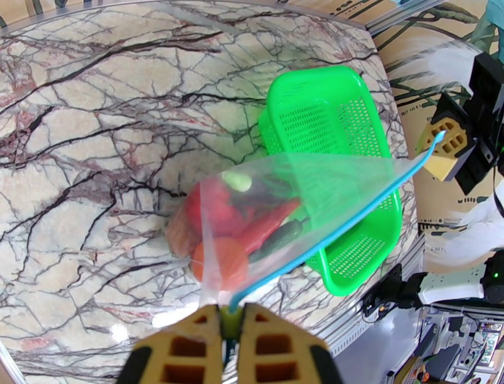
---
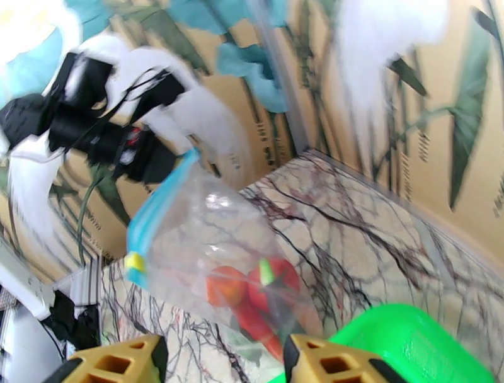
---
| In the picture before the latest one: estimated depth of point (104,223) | 33 cm |
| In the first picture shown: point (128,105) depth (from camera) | 35 cm |
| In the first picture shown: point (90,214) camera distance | 32 cm |
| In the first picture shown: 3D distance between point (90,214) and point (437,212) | 98 cm |
